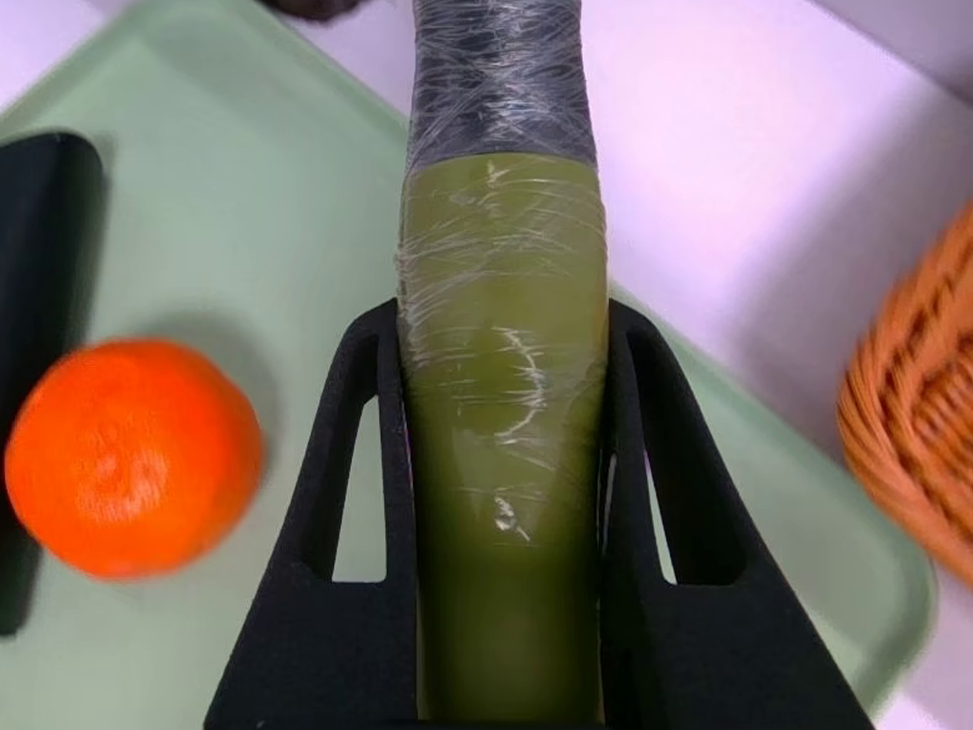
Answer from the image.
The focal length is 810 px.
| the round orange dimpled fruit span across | 6.8 centimeters. |
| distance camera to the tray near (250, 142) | 33.1 centimeters. |
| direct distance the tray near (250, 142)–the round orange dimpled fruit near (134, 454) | 16.1 centimeters. |
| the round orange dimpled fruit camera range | 22.0 centimeters. |
